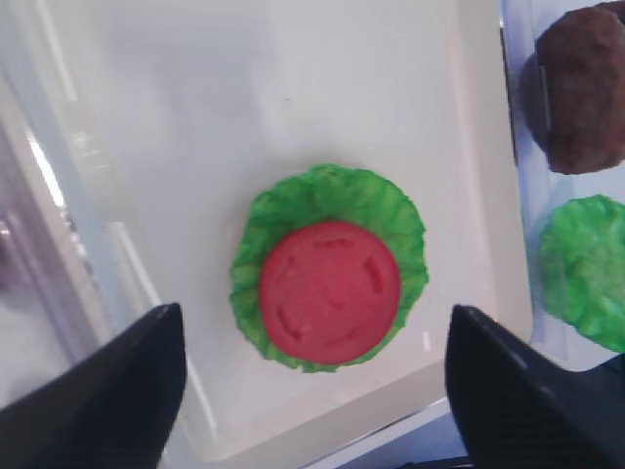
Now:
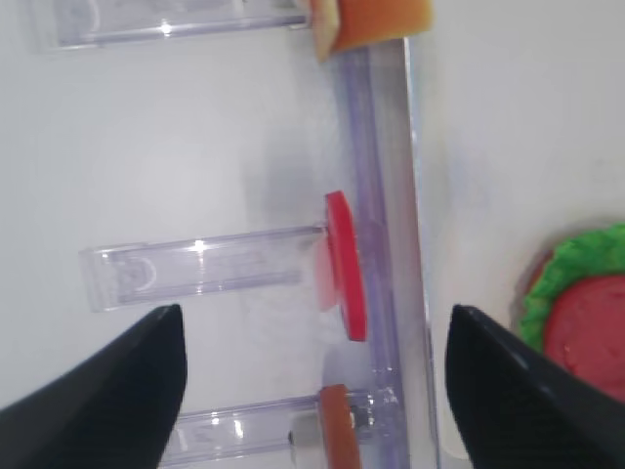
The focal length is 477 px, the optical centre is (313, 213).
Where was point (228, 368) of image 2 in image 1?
out of view
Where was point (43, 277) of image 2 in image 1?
out of view
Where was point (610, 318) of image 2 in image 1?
[323, 269]
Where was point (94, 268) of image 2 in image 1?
out of view
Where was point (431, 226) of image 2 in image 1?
[103, 206]
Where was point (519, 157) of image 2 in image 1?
[193, 107]
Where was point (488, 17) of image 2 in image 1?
out of view
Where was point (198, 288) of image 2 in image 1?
out of view
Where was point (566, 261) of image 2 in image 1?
[266, 217]
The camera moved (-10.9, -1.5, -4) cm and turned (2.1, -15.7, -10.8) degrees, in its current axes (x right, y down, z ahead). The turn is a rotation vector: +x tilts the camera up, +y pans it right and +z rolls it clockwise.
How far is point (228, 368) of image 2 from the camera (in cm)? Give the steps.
Same point in image 1: out of view, so can't triangulate
Depth ≈ 31.0 cm
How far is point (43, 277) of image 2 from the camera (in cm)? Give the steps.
Same point in image 1: out of view, so can't triangulate
Depth ≈ 29.0 cm
